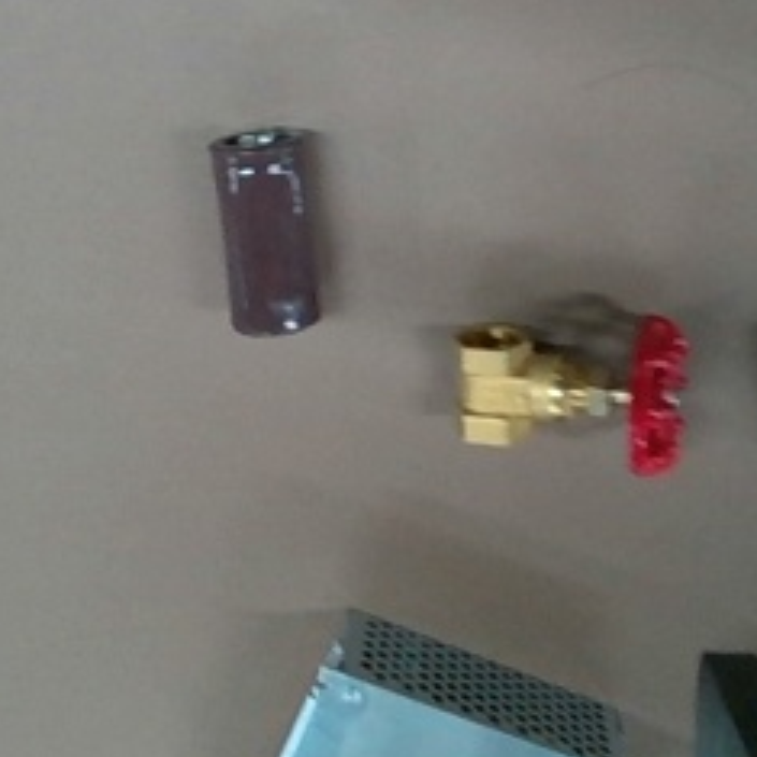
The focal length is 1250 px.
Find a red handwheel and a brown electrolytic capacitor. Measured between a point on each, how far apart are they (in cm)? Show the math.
Red handwheel: at (658, 381), depth ≈ 38.1 cm
Brown electrolytic capacitor: at (262, 188), depth ≈ 38.3 cm
Offset in the image plane ≈ 13.5 cm
Depth offset = 38.3 − 38.1 = 0.2 cm
Total distance = √(offset in the image plane² + depth offset²) = √(13.5² + 0.2²) = 13.5 cm
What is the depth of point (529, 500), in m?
0.439
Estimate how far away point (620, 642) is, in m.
0.454
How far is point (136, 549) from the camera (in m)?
0.450
